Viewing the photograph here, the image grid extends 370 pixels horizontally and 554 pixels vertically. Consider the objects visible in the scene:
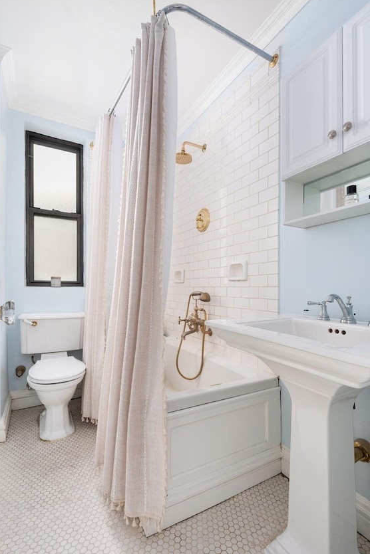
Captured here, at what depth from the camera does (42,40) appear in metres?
1.90

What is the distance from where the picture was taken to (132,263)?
4.19ft

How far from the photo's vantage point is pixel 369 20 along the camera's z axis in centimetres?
109

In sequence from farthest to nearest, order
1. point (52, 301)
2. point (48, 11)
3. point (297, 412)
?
point (52, 301), point (48, 11), point (297, 412)

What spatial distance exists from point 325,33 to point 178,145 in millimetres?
1618

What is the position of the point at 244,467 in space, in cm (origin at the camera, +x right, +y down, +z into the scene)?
(32, 102, 147)

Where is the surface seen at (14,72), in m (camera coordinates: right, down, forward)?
(-1.27, -1.52, 2.19)

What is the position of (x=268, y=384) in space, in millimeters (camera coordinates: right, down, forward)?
(480, 621, 1600)

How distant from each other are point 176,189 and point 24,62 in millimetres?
1457

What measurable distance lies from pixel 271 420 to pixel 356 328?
2.75 ft

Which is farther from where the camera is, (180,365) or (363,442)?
(180,365)

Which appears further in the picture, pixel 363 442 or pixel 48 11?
pixel 48 11

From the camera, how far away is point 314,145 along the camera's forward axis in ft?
4.21

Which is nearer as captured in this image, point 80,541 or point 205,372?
point 80,541

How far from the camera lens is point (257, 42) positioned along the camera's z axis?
6.08 feet

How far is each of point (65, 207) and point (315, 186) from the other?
2354mm

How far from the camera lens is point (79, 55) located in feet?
6.57

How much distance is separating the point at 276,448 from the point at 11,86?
324 cm

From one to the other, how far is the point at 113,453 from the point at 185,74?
2499 mm

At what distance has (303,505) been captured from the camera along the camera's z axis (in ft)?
3.35

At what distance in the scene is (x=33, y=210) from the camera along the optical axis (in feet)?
8.89

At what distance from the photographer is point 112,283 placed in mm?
1946

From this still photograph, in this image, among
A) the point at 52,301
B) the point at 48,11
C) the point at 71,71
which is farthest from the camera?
the point at 52,301
